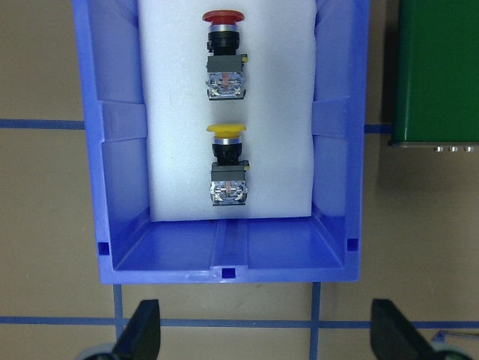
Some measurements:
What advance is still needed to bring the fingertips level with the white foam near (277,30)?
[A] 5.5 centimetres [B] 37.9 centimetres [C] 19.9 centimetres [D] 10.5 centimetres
C
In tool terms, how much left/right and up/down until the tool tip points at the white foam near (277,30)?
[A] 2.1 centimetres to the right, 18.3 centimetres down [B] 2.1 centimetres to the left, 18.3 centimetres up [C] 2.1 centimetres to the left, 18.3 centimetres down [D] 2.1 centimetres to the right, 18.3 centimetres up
D
